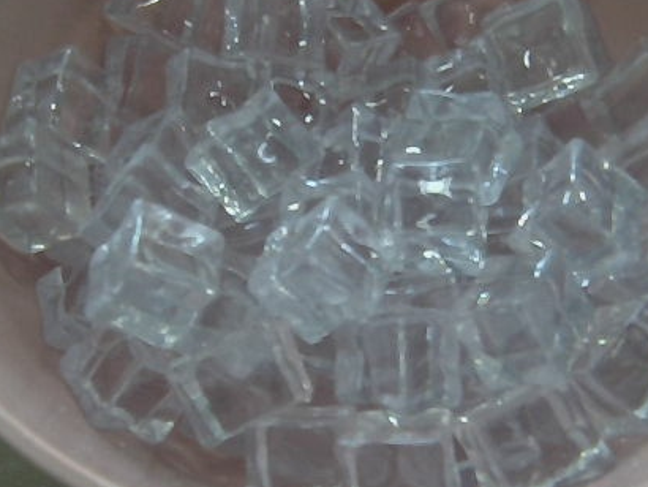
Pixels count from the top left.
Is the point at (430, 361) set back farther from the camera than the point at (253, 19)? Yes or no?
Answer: No.
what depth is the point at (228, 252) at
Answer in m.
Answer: The camera sees the point at (228, 252) at a depth of 0.174 meters.
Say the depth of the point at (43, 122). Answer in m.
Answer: In camera coordinates, the point at (43, 122) has a depth of 0.181 meters.
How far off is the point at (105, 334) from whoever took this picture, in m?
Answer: Along the camera's viewing axis, the point at (105, 334) is 0.169 meters out.
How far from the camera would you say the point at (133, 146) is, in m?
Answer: Seen from the camera, the point at (133, 146) lies at a depth of 0.195 meters.
